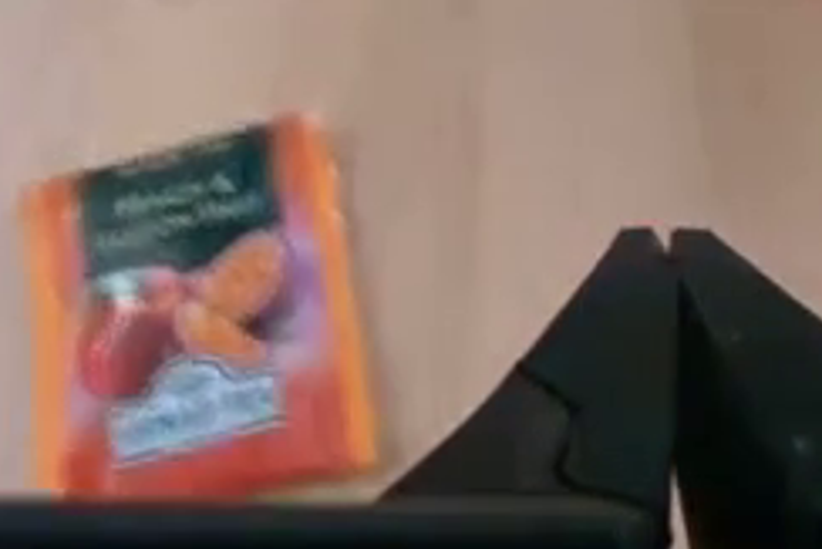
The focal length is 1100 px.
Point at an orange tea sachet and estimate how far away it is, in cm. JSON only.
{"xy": [207, 405], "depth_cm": 20.6}
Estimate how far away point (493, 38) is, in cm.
24.3
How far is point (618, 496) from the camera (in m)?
0.061
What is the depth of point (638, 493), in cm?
6.2
